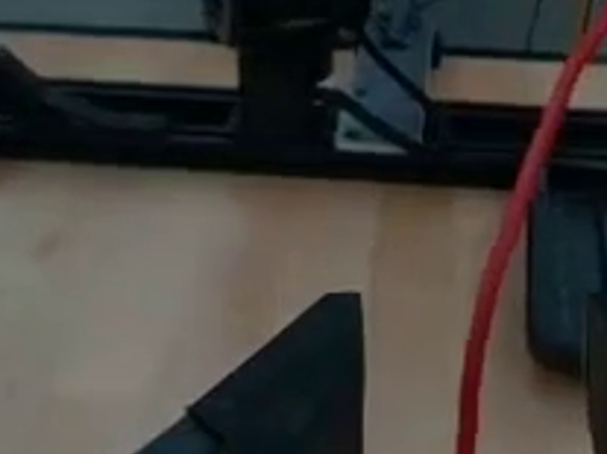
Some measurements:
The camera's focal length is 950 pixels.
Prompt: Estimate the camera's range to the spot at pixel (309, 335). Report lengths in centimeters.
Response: The depth is 9.2 cm.

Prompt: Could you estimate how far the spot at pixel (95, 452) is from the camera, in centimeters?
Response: I'd estimate 38.8 cm.

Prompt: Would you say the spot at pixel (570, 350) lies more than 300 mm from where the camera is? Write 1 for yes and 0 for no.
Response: 1

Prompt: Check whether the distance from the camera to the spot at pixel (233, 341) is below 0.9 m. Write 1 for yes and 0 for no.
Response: 1

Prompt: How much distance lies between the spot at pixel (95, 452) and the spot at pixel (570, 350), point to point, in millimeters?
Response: Close to 200 mm.

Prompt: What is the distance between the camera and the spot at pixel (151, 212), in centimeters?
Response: Approximately 52.9 cm.

